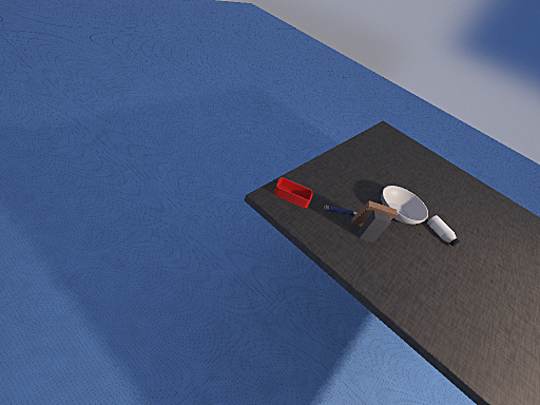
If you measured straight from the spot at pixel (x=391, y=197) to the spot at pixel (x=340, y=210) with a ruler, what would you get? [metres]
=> around 0.27 metres
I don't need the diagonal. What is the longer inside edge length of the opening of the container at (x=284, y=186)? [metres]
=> around 0.11 metres
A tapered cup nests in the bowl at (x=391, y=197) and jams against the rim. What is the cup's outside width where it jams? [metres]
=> around 0.17 metres
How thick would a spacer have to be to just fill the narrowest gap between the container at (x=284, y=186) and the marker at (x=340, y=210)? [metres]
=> around 0.05 metres
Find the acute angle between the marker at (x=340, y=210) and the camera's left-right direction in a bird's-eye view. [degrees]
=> around 1 degree
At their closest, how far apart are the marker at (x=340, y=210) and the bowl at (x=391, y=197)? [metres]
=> around 0.10 metres
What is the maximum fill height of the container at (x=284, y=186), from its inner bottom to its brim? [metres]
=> around 0.03 metres
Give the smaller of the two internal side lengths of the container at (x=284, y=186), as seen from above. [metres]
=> around 0.05 metres
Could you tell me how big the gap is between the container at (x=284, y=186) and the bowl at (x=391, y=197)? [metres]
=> around 0.27 metres
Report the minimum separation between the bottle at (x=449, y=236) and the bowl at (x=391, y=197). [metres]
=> around 0.03 metres
